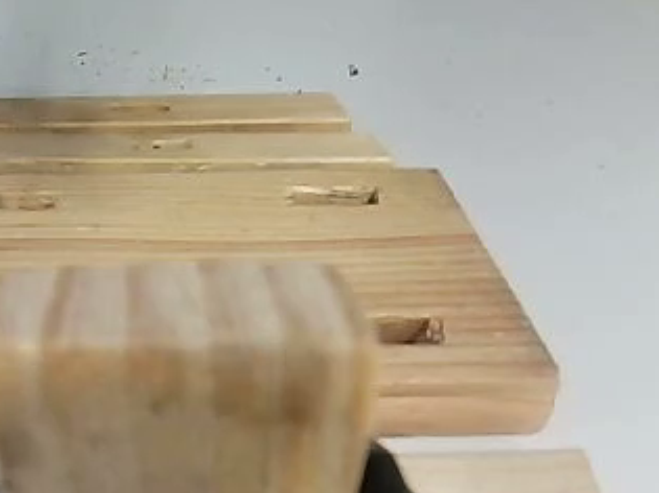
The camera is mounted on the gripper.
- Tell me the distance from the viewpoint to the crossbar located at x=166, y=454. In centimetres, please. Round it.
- Seen from the camera, the crossbar located at x=166, y=454 lies at a depth of 5 centimetres.
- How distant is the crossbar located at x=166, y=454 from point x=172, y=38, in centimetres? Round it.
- A string stretched from point x=172, y=38 to the crossbar located at x=166, y=454 would measure 42 centimetres.
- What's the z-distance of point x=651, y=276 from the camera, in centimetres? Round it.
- From the viewpoint of this photo, point x=651, y=276 is 27 centimetres away.
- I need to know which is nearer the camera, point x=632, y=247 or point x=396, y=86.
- Point x=632, y=247 and point x=396, y=86 differ in depth, and the closer of them is point x=632, y=247.
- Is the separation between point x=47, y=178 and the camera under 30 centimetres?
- yes
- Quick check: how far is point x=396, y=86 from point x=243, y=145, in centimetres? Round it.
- Between point x=396, y=86 and point x=243, y=145, the distance is 13 centimetres.
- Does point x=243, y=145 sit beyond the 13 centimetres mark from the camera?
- yes
